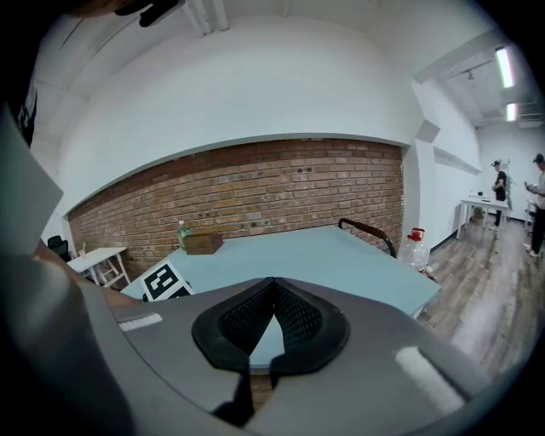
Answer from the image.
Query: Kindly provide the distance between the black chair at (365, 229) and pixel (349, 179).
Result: approx 19.6 inches
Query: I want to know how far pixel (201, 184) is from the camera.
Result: The camera is 33.3 inches from pixel (201, 184).
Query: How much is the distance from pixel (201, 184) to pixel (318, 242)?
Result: I get 34.7 inches.
